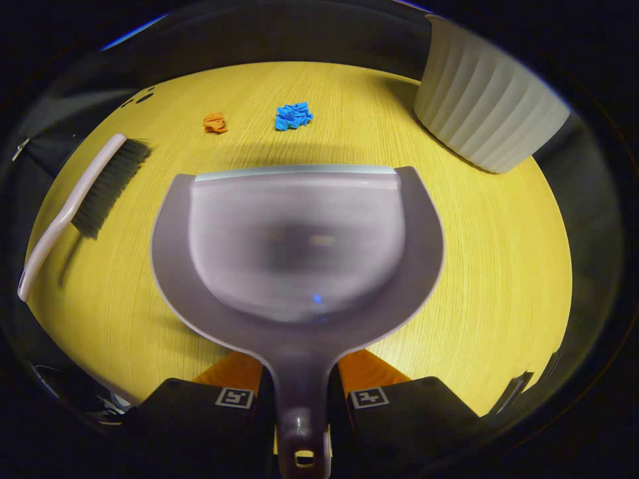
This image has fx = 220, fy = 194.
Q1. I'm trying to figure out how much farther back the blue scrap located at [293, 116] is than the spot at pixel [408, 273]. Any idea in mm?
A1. Around 45 millimeters, I think.

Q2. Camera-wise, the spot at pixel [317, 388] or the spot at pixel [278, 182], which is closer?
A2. The spot at pixel [317, 388] is closer.

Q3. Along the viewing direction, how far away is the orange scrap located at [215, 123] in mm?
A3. 181 millimeters from the camera.

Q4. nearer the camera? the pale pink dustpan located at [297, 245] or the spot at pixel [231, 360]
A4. Closer: the spot at pixel [231, 360]

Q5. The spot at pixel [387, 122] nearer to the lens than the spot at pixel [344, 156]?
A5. no

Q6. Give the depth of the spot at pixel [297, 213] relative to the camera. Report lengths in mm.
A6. Roughly 160 millimeters from the viewpoint.

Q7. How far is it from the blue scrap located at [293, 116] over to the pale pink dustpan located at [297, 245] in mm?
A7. That's roughly 153 millimeters.

